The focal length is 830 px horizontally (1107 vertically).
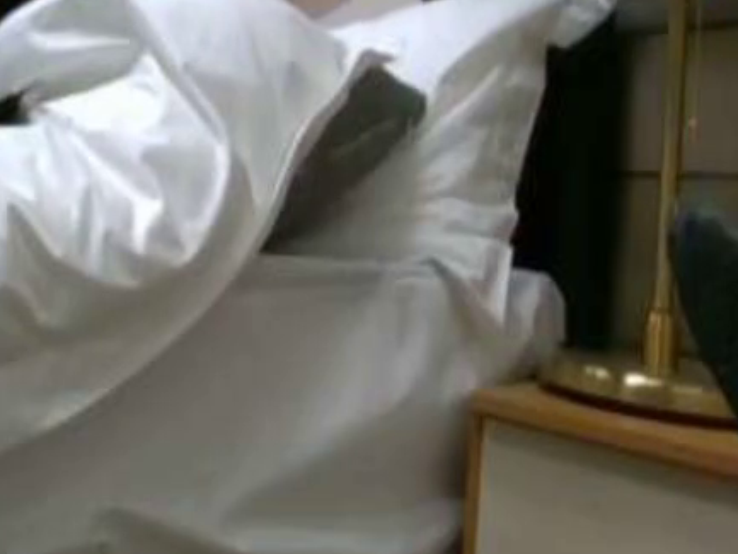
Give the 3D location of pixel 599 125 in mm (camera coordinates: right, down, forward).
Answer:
(268, -137, 1027)

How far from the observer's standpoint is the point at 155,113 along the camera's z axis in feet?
1.930

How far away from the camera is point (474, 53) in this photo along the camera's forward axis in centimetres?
95.0

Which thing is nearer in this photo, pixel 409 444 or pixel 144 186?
pixel 144 186

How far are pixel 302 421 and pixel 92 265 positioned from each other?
0.230m

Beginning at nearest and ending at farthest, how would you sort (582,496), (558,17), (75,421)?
(75,421) < (582,496) < (558,17)

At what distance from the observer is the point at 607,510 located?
0.704 metres

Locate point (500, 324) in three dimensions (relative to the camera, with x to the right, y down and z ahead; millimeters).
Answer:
(122, 34, 827)

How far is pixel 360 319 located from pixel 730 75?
1.646 feet

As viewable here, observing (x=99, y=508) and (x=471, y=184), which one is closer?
(x=99, y=508)

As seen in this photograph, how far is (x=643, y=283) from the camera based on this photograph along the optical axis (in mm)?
1007

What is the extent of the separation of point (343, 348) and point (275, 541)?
14.3 centimetres

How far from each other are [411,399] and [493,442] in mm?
82

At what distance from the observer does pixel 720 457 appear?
0.645 metres

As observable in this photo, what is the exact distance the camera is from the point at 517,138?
38.44 inches

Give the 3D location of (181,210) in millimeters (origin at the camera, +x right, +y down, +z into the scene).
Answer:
(-129, -34, 550)

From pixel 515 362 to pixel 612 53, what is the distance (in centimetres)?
33.8

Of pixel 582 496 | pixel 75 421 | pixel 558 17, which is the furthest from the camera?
pixel 558 17

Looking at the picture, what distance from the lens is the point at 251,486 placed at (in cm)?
60.5

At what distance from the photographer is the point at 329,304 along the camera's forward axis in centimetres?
70.7

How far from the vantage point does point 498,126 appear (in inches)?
37.67

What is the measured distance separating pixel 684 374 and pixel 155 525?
495 mm

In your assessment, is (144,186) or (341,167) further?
(341,167)
